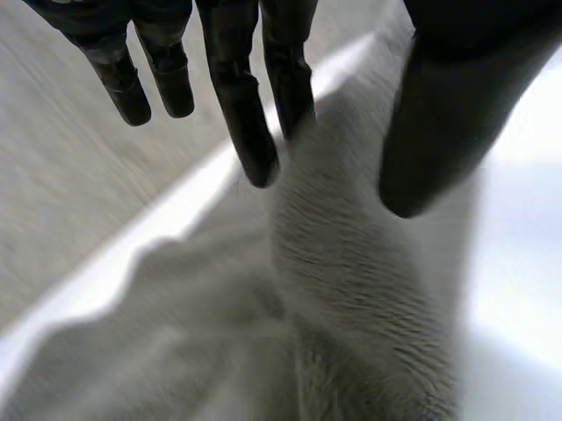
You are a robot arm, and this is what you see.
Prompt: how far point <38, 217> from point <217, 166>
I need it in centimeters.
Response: 30.5

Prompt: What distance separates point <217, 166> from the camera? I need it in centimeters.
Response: 65.7

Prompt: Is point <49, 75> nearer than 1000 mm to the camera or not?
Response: yes

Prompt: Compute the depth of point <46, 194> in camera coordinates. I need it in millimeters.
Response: 555

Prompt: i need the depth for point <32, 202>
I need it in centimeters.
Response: 54.4

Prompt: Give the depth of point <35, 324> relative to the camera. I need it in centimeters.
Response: 48.3

